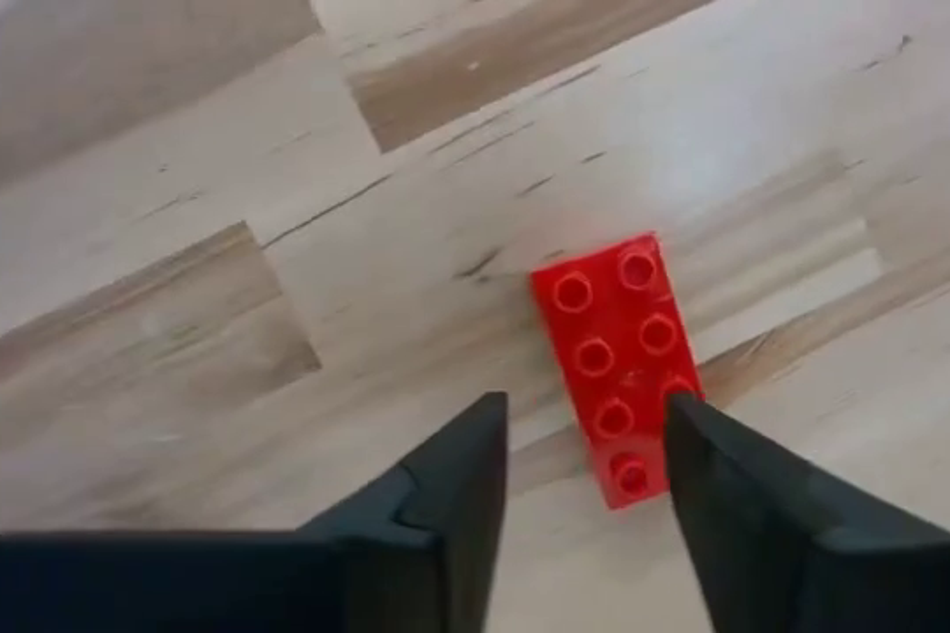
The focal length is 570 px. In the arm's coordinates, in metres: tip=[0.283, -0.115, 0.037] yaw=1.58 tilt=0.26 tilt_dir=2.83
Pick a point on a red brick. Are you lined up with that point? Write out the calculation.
Red brick: at (616, 366)
Going straight down, the gripper lands at: (568, 380)
Error right in the image ≈ 0.013 m
Error up in the image ≈ 0.004 m
Image right, in the arm's axes = (cos(yaw), sin(yaw)) = (cos(1.58), sin(1.58)) = (-0.009, 1.000)
Image up, in the arm's axes = (-sin(yaw), cos(yaw)) = (-1.000, -0.009)
Move = error right × image right + error up × image up = 0.013 × (-0.009, 1.000) + 0.004 × (-1.000, -0.009) = (-0.004, 0.013) m
Target = tip + move = (0.283, -0.115) + (-0.004, 0.013) = (0.279, -0.102) m
Distance to move = √((-0.004)² + 0.013²) = 0.014 m
Lined up (within 0.02 m)? 0.014 < 0.02, so yes
